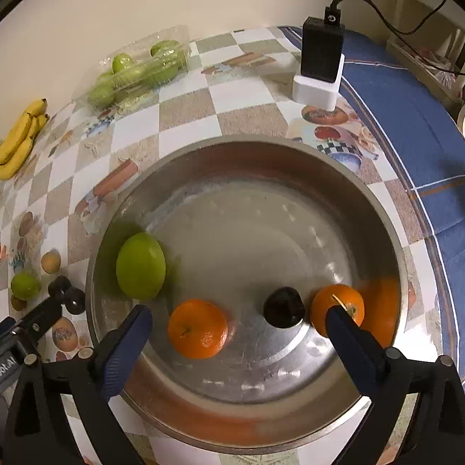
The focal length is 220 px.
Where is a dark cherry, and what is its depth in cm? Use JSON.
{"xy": [283, 312], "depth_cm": 13.2}
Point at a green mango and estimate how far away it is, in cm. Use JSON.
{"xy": [141, 265], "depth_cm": 14.4}
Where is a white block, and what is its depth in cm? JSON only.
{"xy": [314, 92], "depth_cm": 17.5}
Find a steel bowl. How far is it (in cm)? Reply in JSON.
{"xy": [363, 200], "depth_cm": 13.3}
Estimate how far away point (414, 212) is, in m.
0.15
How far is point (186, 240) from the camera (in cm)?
17.6
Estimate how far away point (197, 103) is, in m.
0.22
